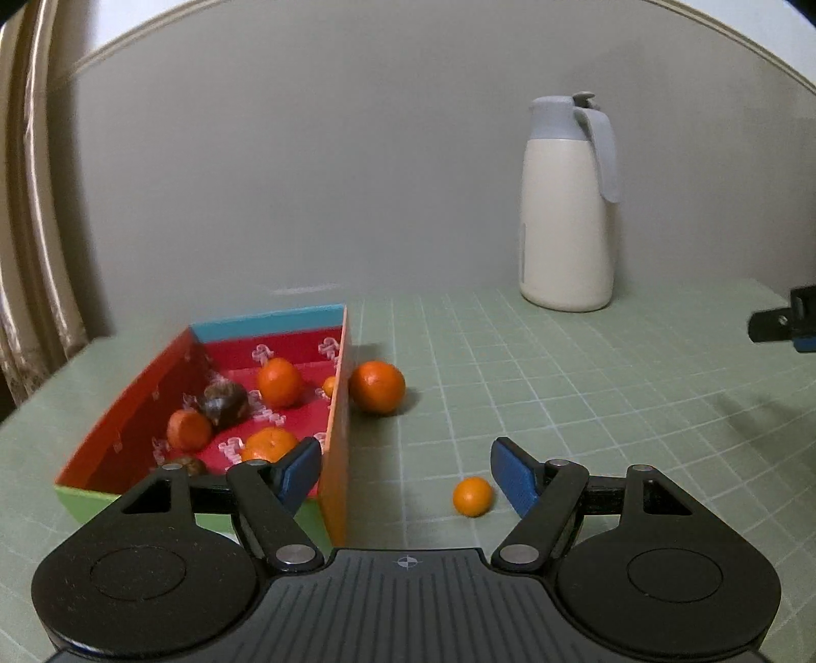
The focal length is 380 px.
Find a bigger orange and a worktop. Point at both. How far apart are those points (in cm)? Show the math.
Bigger orange: pixel (378, 386), depth ≈ 27.0 cm
Worktop: pixel (587, 408), depth ≈ 26.8 cm
Difference across the image ≈ 16.0 cm
Depth difference = 27.0 − 26.8 = 0.2 cm
Total distance = √(difference across the image² + depth difference²) = √(16.0² + 0.2²) = 16.0 cm
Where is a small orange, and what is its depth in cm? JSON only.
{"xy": [473, 496], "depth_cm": 18.8}
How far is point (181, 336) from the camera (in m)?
0.316
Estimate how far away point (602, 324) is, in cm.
40.2
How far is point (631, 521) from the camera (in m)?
0.065
